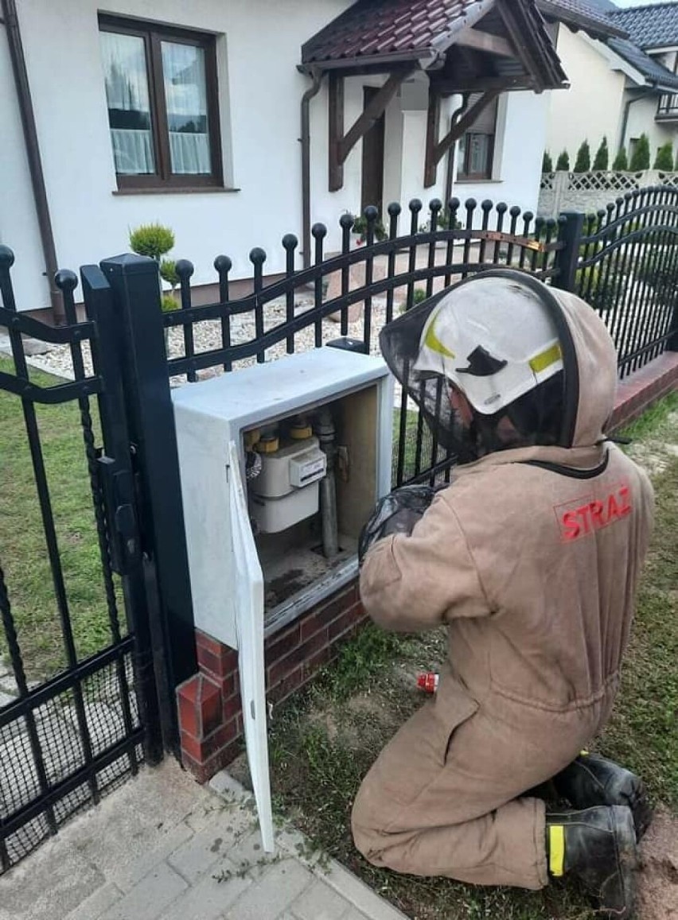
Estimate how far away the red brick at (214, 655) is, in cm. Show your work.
Endpoints: (197, 632), (235, 674)
True size ≈ 16.8 cm
Apparent size = sqrt((235 - 197)^2 + (674 - 632)^2) = 57 px
Focal length ≈ 680 px
Distance = focal length * true size / apparent size = 680 * 16.8 / 57 = 200.4 cm
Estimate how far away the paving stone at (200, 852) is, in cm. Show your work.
Endpoints: (170, 864), (233, 839)
True size ≈ 18.8 cm
Apparent size = sqrt((233 - 170)^2 + (864 - 839)^2) = 68 px
Distance = focal length * true size / apparent size = 680 * 18.8 / 68 = 188.0 cm
